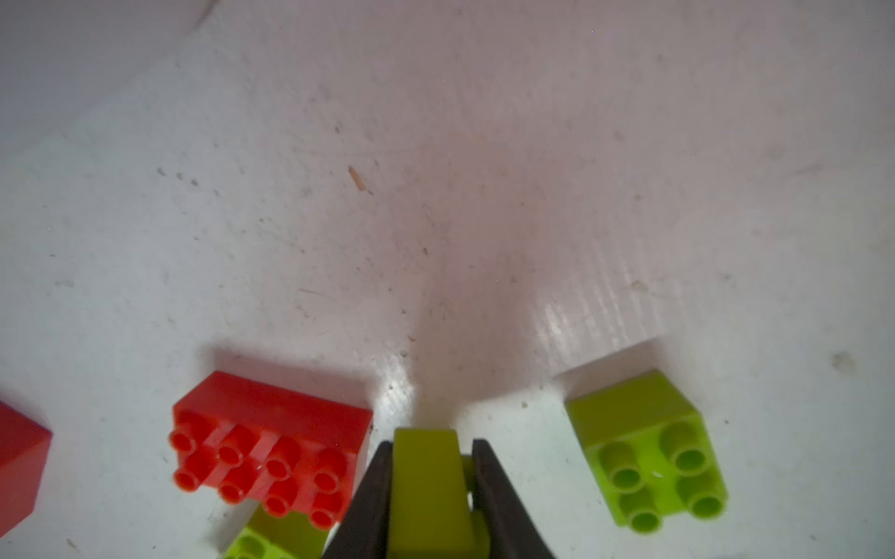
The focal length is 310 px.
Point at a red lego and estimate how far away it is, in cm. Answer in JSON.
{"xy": [268, 443], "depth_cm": 10.5}
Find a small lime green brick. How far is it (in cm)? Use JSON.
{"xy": [433, 525], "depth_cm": 7.0}
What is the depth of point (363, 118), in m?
0.09
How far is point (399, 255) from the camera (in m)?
0.10
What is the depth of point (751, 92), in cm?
7.5
